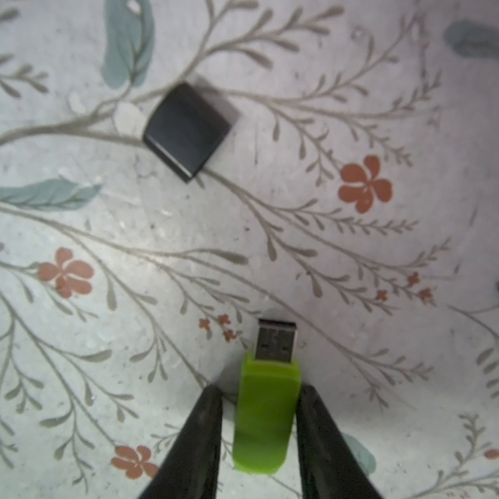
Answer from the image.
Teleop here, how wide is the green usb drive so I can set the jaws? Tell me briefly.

Around 19 mm, I'd say.

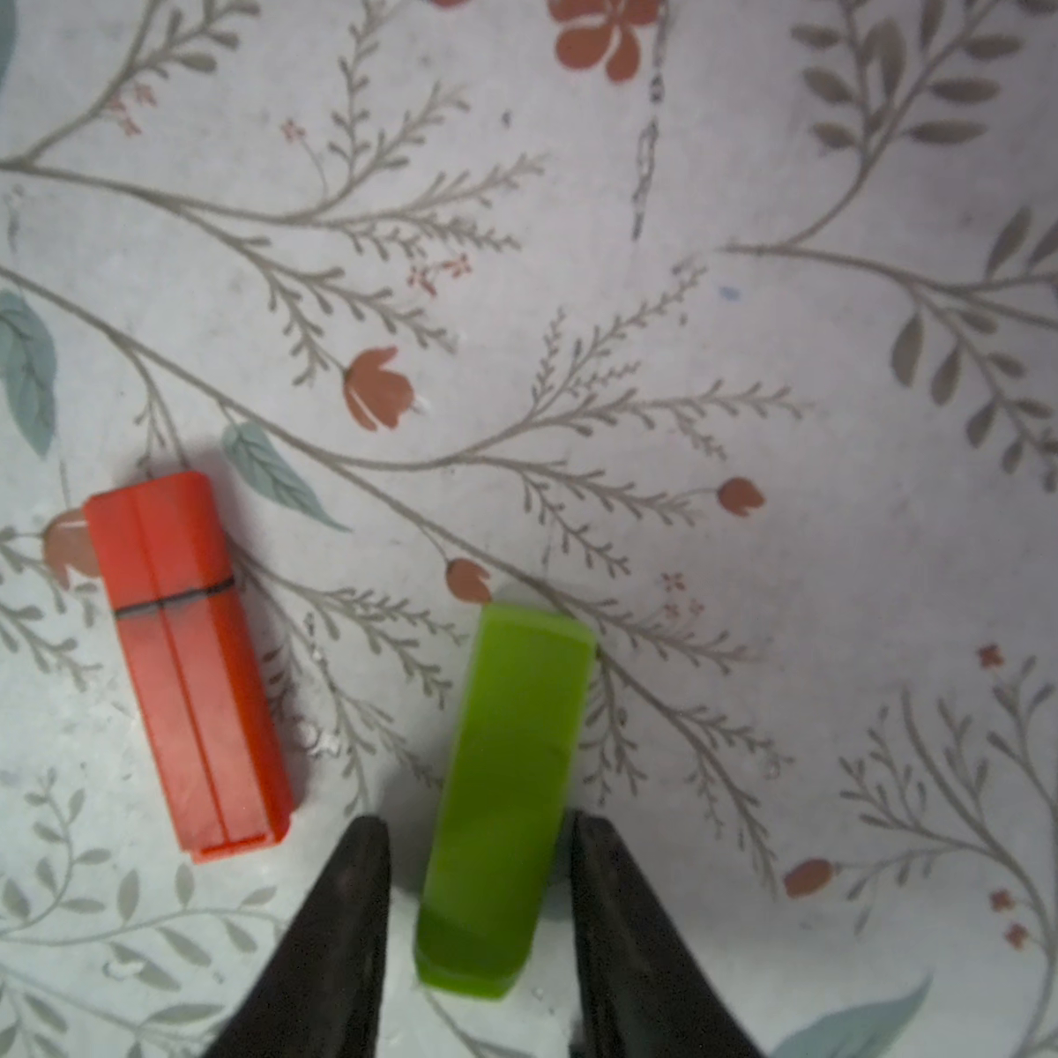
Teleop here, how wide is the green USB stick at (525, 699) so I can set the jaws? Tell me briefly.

Around 19 mm, I'd say.

